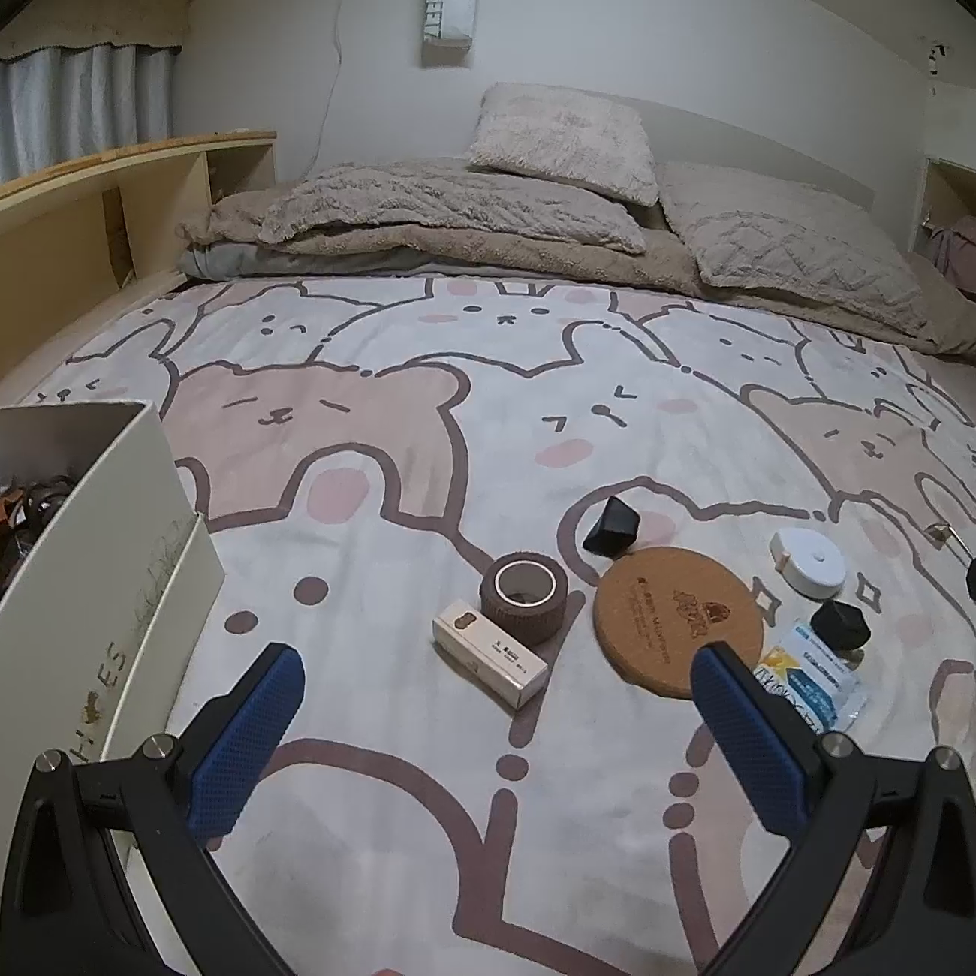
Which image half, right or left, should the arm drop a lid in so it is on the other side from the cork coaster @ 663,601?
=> left
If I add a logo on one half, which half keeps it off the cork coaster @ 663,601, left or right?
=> left
